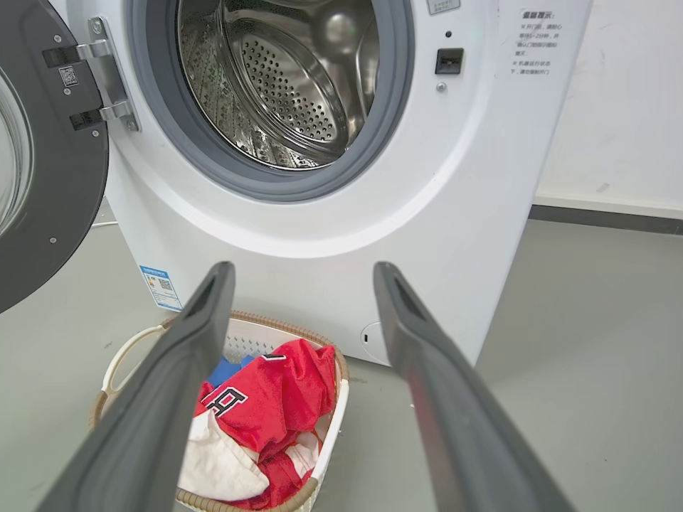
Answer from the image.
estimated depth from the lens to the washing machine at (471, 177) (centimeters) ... 37.0
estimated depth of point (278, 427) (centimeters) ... 42.1
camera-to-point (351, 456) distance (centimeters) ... 51.8
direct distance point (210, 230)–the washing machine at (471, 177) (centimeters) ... 36.8
